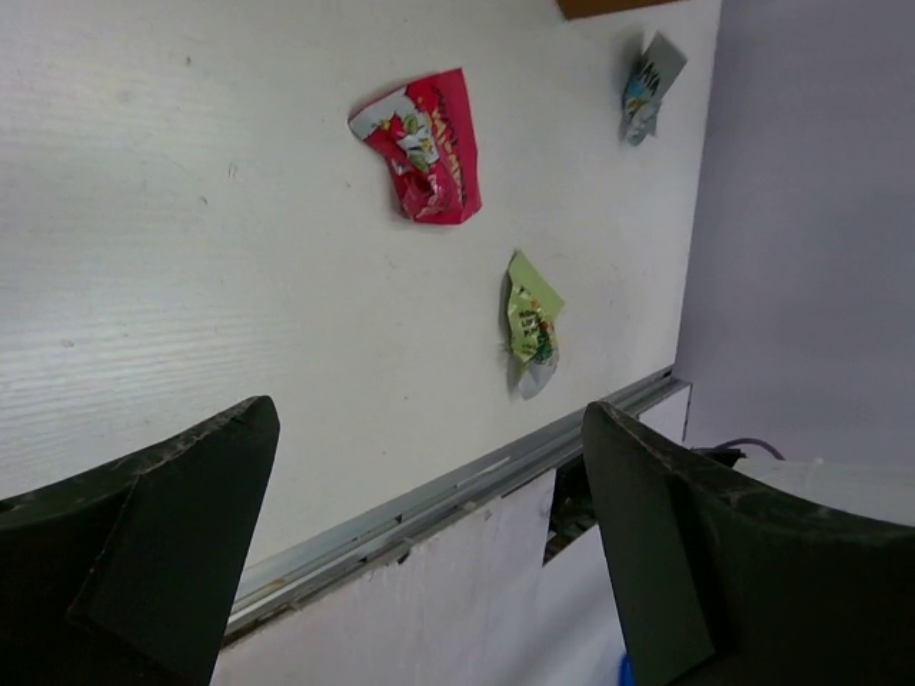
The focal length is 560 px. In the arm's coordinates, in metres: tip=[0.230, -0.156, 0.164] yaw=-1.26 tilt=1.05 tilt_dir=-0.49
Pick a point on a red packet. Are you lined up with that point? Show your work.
Red packet: pixel (421, 127)
Going straight down, the gripper lands at: (164, 337)
Error right in the image ≈ 0.138 m
Error up in the image ≈ 0.096 m
Image right, in the arm's axes = (cos(yaw), sin(yaw)) = (cos(-1.26), sin(-1.26)) = (0.306, -0.952)
Image up, in the arm's axes = (-sin(yaw), cos(yaw)) = (0.952, 0.306)
Move = error right × image right + error up × image up = 0.138 × (0.306, -0.952) + 0.096 × (0.952, 0.306) = (0.134, -0.102) m
Goal = tip + move = (0.230, -0.156) + (0.134, -0.102) = (0.364, -0.258) m
Distance to move = √(0.134² + (-0.102)²) = 0.168 m
Lined up (within 0.02 m)? 0.168 ≥ 0.02, so no
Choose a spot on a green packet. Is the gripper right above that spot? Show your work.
Green packet: pixel (535, 306)
Going straight down, the gripper lands at: (164, 337)
Error right in the image ≈ 0.267 m
Error up in the image ≈ -0.019 m (as if seen from straight overhead; perspective puts the point's pixel above the landing spot)
Image right, in the arm's axes = (cos(yaw), sin(yaw)) = (cos(-1.26), sin(-1.26)) = (0.306, -0.952)
Image up, in the arm's axes = (-sin(yaw), cos(yaw)) = (0.952, 0.306)
Move = error right × image right + error up × image up = 0.267 × (0.306, -0.952) + (-0.019) × (0.952, 0.306) = (0.064, -0.260) m
Goal = tip + move = (0.230, -0.156) + (0.064, -0.260) = (0.294, -0.416) m
Distance to move = √(0.064² + (-0.260)²) = 0.268 m
Lined up (within 0.02 m)? 0.268 ≥ 0.02, so no
